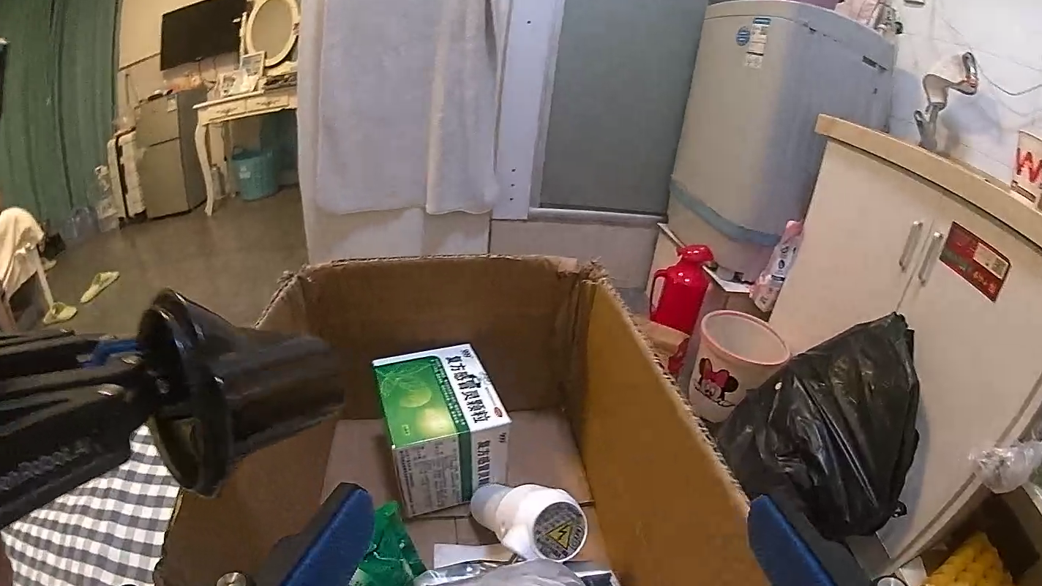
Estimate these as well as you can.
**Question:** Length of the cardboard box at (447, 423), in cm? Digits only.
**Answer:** 11.1

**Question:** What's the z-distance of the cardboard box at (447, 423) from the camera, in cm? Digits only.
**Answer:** 27.1

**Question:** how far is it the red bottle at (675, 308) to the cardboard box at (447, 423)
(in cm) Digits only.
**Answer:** 98.1

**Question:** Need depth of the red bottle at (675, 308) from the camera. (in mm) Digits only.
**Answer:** 1165

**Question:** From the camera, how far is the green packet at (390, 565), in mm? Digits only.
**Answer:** 219

